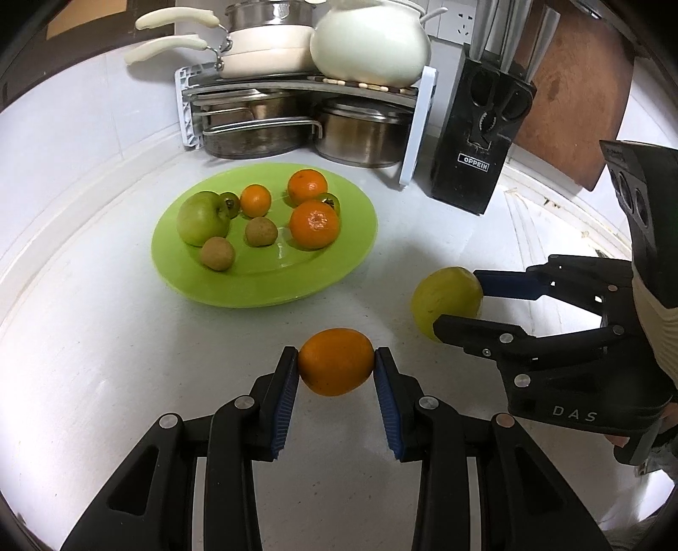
How far do you reckon the green plate at (339,271) is from the pot rack at (297,84)? Give it in centimetres. Digits only.
=> 25.0
Which of the black knife block at (479,140) and the green plate at (339,271) is the camera farther from?
=> black knife block
Between the orange at (336,361) and the pot rack at (297,84), what's closest to the camera?
=> orange
What's the additional depth of pixel (323,268) compared with pixel (293,488)? Give it in centimetres. Digits only.
=> 8.6
Depth estimate for pixel (334,465), please. Give it in centimetres. Digits only.
=> 12.4
What's the as-the-crow-flies distance from pixel (197,433) to the orange at (336,361)? Give it in centimetres. Digits only.
=> 6.1
